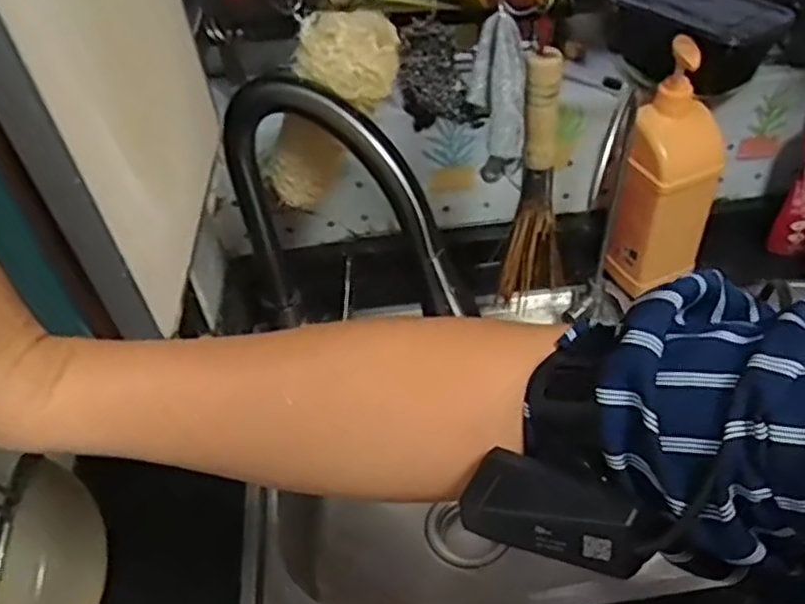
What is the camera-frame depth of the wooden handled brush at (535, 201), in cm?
64.6
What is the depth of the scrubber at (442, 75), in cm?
55.9
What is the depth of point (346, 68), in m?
0.52
